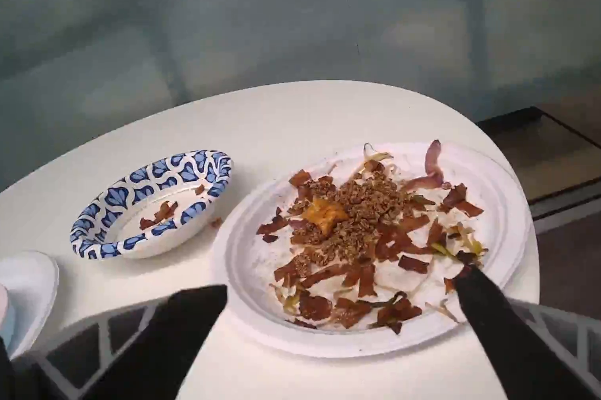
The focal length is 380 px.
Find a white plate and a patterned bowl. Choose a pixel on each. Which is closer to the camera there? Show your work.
White plate: at (245, 261), depth ~ 32.6 cm
Patterned bowl: at (192, 180), depth ~ 46.0 cm
Compare the depths: 32.6 < 46.0
Closer: white plate
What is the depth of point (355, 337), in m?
0.222
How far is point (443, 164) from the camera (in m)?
0.368
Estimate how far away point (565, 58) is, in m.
1.004
